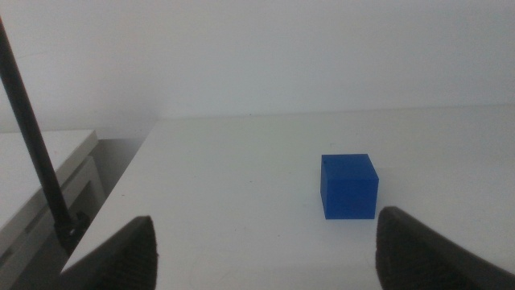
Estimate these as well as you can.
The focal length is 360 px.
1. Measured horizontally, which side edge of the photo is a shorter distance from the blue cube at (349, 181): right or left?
right
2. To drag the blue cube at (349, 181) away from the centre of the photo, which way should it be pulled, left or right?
right
